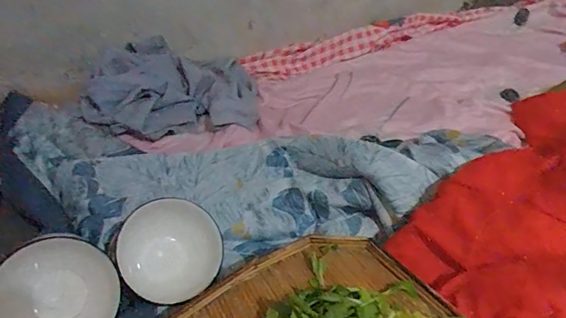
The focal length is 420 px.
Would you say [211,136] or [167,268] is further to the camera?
[211,136]

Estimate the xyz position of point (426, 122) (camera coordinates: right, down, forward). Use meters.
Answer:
(0.314, -0.080, 0.924)

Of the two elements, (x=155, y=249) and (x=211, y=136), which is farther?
(x=211, y=136)

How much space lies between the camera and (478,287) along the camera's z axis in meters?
0.474

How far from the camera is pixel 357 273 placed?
493 millimetres

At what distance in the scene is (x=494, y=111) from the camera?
0.975 m

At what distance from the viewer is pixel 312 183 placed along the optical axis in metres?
0.712

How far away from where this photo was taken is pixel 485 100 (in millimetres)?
1012

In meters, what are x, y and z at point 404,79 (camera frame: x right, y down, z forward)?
(0.301, -0.197, 1.046)

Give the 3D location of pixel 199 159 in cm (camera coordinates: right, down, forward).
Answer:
(-15.5, 0.2, 78.3)

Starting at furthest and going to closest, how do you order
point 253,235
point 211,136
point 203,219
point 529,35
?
point 529,35 > point 211,136 > point 253,235 > point 203,219

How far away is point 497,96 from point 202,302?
0.881 meters

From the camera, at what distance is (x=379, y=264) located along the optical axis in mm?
491

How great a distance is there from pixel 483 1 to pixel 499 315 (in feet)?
3.835

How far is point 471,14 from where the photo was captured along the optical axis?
1.233 meters

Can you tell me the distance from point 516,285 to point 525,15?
103.1 cm

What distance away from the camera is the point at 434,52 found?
46.14 inches

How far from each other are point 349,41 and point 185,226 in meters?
0.720

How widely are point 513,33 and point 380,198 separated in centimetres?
88.1

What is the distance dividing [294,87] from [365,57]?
25.3 cm

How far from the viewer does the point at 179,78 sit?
0.892 m

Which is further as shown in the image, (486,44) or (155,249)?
(486,44)

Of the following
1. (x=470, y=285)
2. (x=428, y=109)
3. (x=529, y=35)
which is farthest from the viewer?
(x=529, y=35)
